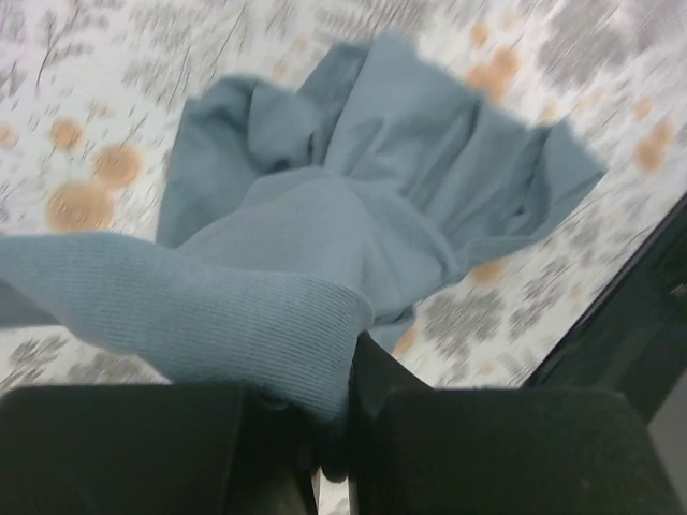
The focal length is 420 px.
[INFO] larger camera distance the spot at (429, 56) or the spot at (35, 349): The spot at (429, 56).
[INFO] the spot at (647, 309) farther than the ribbed hem located at (215, 322) by: 36 cm.
[INFO] closer to viewer the spot at (451, 253) vs the spot at (450, 28): The spot at (451, 253).
